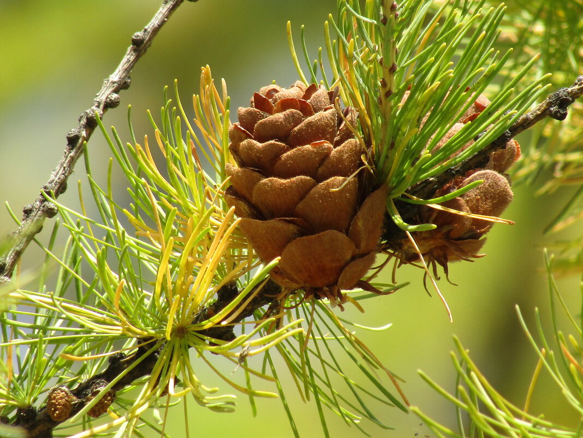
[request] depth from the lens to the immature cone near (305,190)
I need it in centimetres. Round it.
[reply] 11 centimetres
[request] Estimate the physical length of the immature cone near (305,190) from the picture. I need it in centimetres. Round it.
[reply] 3 centimetres
